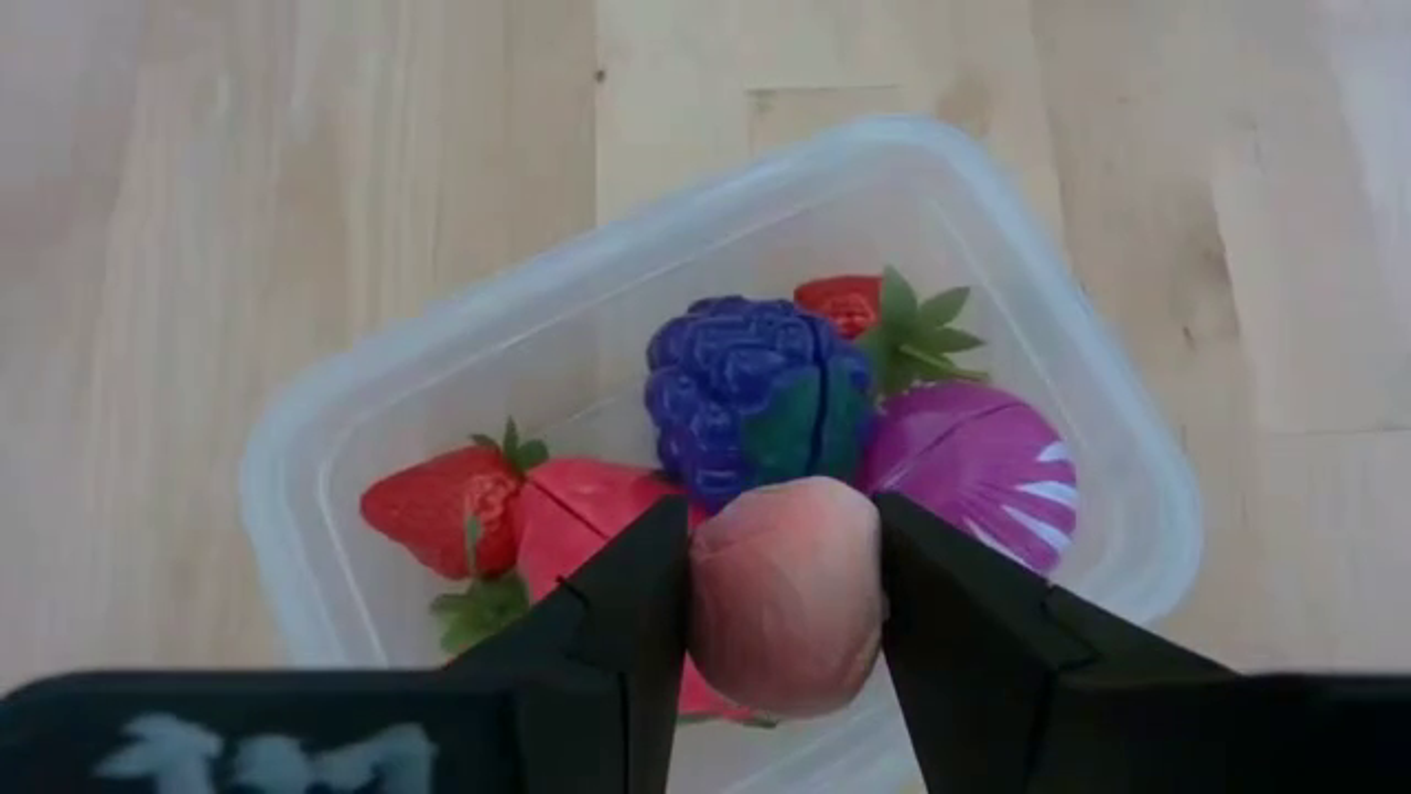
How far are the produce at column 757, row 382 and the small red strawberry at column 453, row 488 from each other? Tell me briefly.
About 75 millimetres, straight-line.
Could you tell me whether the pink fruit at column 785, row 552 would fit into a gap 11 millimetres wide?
nope
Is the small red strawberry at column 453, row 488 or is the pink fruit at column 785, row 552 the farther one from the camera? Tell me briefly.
That's the small red strawberry.
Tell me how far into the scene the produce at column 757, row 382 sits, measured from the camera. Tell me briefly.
The depth is 143 millimetres.
